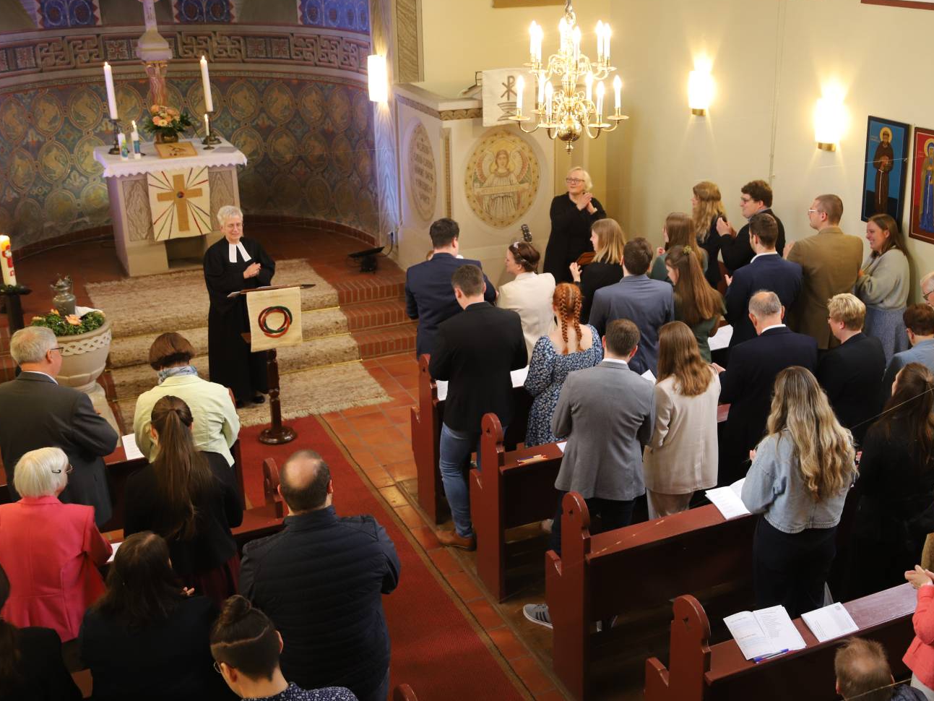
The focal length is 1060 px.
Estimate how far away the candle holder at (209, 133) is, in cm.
994.9
